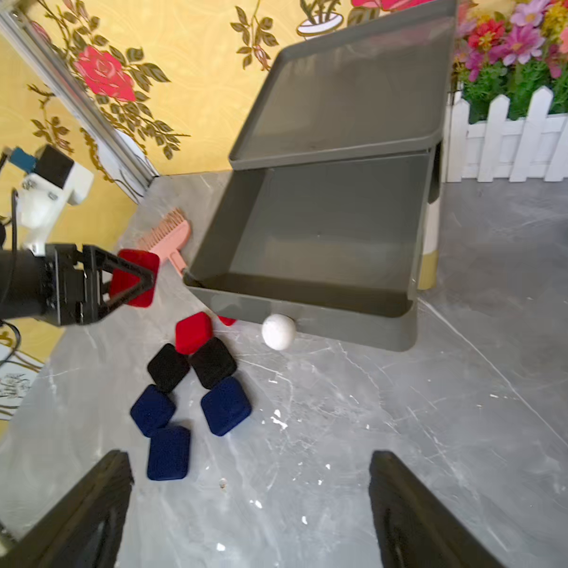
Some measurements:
Measured along the approach axis, the fingertips are short of the open grey drawer near column 345, row 330 by 135mm.
